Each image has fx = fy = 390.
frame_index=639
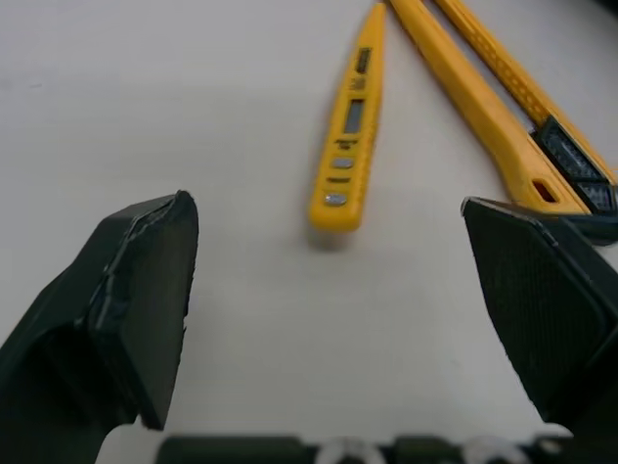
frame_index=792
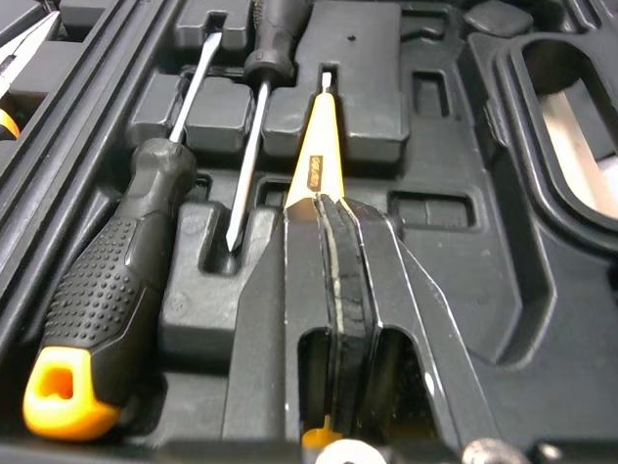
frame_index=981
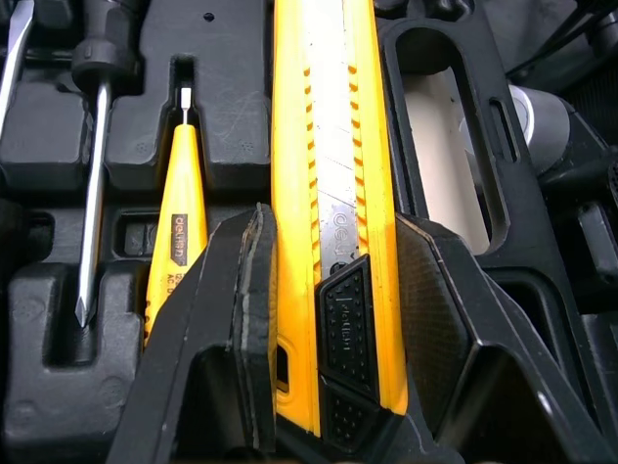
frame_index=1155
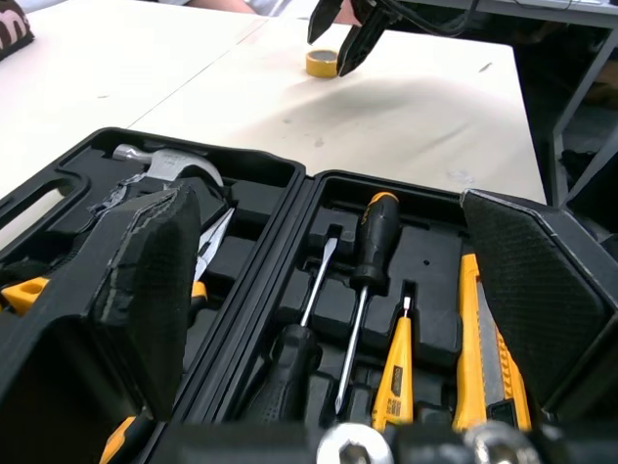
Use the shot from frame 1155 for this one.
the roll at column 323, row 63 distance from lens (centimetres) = 45.6
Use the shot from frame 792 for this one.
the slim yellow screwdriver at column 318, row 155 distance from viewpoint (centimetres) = 10.5
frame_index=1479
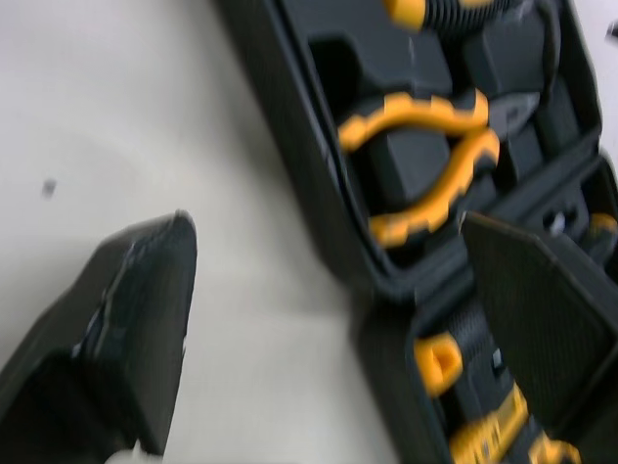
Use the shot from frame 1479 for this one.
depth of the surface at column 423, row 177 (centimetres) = 14.4
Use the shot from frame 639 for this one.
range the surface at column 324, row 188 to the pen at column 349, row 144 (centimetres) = 2.3
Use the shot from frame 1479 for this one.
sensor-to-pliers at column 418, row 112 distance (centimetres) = 14.3
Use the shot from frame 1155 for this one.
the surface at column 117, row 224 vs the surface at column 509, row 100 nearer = surface at column 117, row 224
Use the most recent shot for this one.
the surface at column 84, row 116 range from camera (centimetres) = 10.3
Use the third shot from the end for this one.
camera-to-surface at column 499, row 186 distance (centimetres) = 12.6
